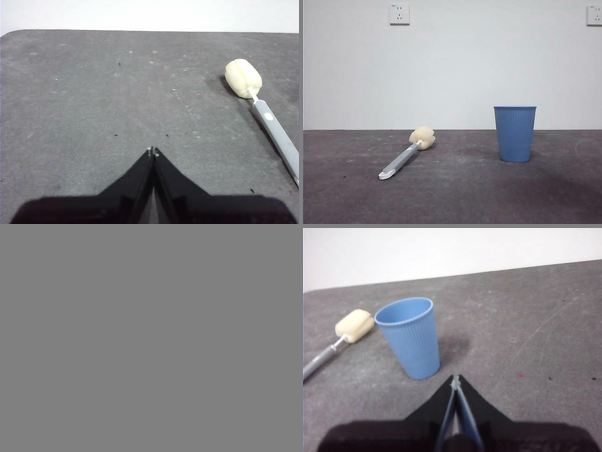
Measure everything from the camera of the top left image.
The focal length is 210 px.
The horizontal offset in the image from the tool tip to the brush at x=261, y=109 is 16.6 cm right.
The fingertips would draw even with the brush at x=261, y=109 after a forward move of 20.4 cm.
